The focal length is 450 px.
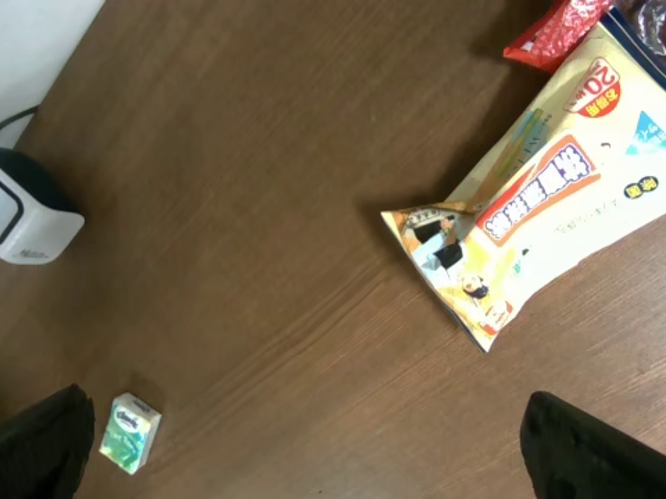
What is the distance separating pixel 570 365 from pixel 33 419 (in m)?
0.394

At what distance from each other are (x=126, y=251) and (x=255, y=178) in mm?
180

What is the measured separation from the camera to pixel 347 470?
1.455 feet

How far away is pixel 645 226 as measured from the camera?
35.1 centimetres

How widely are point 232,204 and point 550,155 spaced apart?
0.928 ft

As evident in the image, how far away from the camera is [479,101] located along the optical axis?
37.3 cm

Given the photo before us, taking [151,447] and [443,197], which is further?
[151,447]

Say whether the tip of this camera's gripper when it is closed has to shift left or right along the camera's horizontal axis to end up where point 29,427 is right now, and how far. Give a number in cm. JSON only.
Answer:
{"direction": "left", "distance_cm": 4.4}

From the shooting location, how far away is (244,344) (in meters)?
0.461

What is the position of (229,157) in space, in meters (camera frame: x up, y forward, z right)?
(0.092, 0.444, -0.104)

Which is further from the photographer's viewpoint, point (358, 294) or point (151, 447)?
point (151, 447)

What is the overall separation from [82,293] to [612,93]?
1.797 ft

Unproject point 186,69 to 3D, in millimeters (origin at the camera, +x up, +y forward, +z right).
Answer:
(182, 447, -149)

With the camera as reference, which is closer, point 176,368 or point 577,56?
point 577,56

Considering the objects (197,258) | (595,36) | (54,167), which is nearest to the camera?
(595,36)

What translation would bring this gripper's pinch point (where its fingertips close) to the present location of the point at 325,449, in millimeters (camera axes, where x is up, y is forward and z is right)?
(-165, 353, -2)

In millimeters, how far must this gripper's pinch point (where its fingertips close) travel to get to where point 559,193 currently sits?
287

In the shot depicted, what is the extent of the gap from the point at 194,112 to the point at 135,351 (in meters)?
0.276

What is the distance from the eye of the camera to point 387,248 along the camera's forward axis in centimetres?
40.8

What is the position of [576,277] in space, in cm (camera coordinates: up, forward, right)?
(-2.3, 36.8, 19.2)

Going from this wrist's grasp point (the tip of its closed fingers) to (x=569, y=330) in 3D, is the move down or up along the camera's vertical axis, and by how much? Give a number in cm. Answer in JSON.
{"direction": "down", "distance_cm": 3.1}

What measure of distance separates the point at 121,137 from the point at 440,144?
0.337 m

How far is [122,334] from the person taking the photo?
1.664 feet

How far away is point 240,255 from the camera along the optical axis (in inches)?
17.79

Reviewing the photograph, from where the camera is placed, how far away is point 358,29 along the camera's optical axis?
394mm

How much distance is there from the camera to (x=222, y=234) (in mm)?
455

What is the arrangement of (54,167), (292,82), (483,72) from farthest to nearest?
1. (54,167)
2. (292,82)
3. (483,72)
